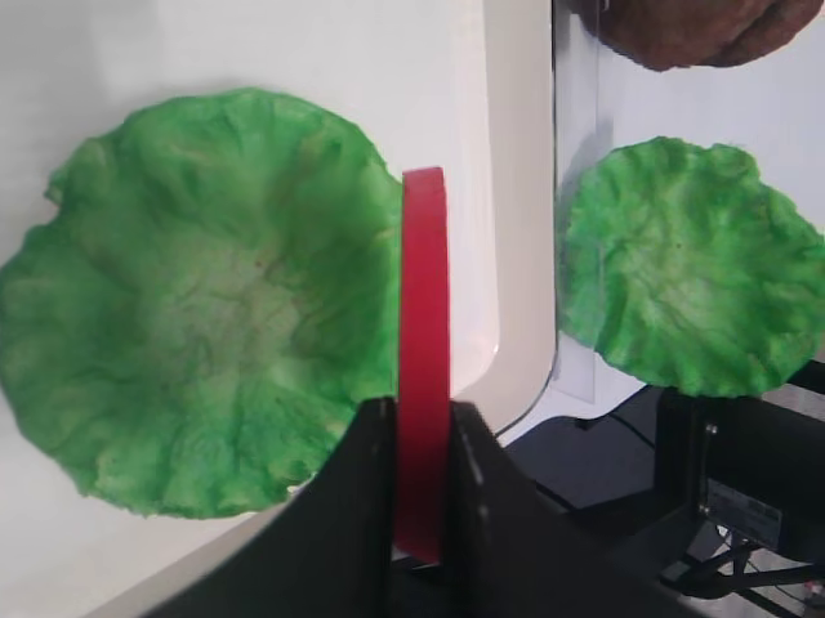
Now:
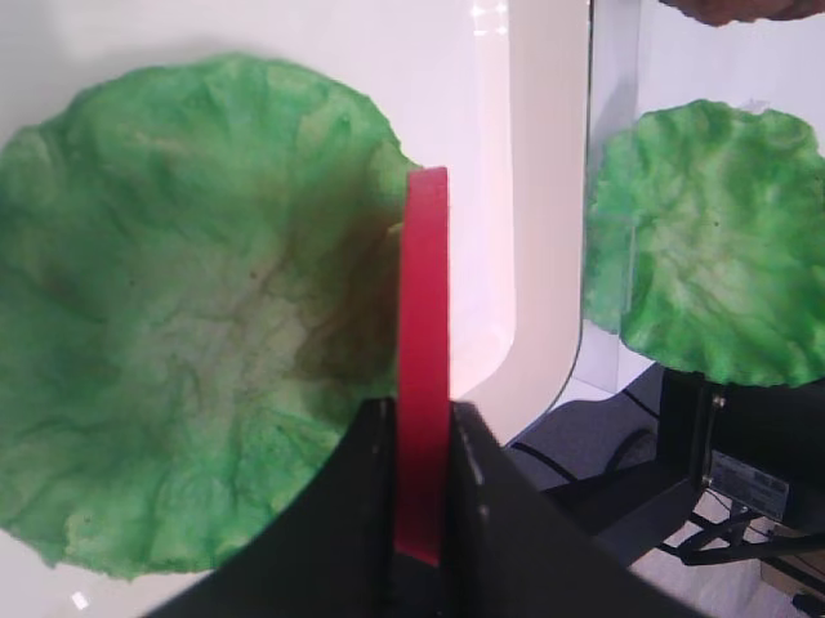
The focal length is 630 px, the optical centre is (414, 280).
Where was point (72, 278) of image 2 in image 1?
[115, 255]
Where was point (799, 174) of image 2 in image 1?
[746, 199]
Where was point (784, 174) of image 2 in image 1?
[733, 200]
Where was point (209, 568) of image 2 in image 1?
[212, 519]
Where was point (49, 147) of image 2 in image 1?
[106, 153]
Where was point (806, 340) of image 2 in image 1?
[763, 352]
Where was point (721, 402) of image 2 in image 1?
[713, 430]
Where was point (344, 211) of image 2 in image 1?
[335, 217]
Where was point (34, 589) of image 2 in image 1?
[65, 529]
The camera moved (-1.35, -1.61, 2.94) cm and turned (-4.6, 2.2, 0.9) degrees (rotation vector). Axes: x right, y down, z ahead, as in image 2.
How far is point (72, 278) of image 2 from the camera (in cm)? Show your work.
Same point in image 1: (115, 255)
Lens distortion: small
Without the rotation = (115, 255) rotated by (4.6, -2.2, -0.9) degrees = (82, 208)
Parallax in y = 208 - 278 = -70 px
Pixels from centre = 208 - 280 = -72 px
Depth = (focal length * move down - pixels from centre * move ahead) / parallax = (630 * (-1.61) - (-72) * 2.94) / (-70) = (-1014.3 - (-211.68)) / (-70) = -802.62 / (-70) = 11.5 cm
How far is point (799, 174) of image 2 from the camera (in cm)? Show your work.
Same point in image 1: (746, 199)
Lens distortion: small
Without the rotation = (746, 199) rotated by (4.6, -2.2, -0.9) degrees = (718, 144)
Parallax in x = 718 - 799 = -81 px
Pixels from centre = 718 - 414 = 304 px
Depth = (focal length * move right - pixels from centre * move ahead) / parallax = (630 * (-1.35) - 304 * 2.94) / (-81) = (-850.5 - 893.76) / (-81) = -1744.26 / (-81) = 21.5 cm
